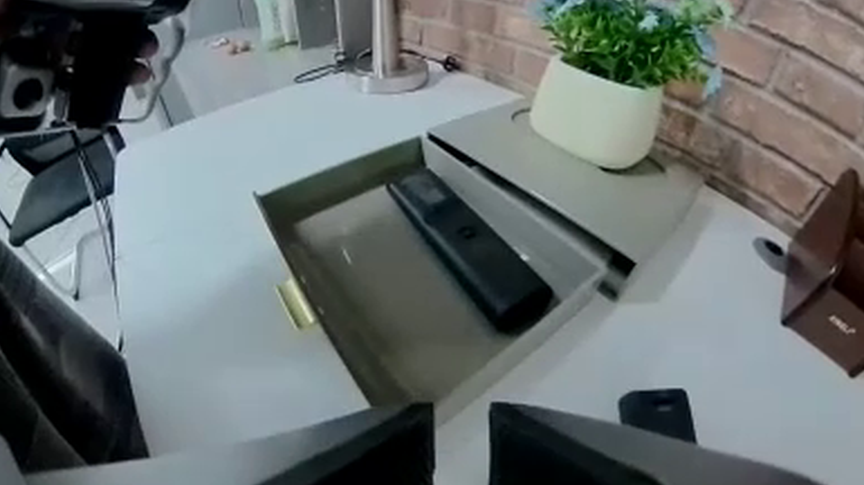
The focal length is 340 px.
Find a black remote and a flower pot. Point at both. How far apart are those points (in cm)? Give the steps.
Black remote: pixel (467, 248), depth ≈ 25.3 cm
Flower pot: pixel (598, 108), depth ≈ 27.6 cm
Gap across the image ≈ 16.8 cm
Depth gap = 27.6 − 25.3 = 2.3 cm
Total distance = √(gap across the image² + depth gap²) = √(16.8² + 2.3²) = 17.0 cm
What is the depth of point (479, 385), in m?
0.186
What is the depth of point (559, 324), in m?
0.232
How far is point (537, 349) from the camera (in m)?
0.225
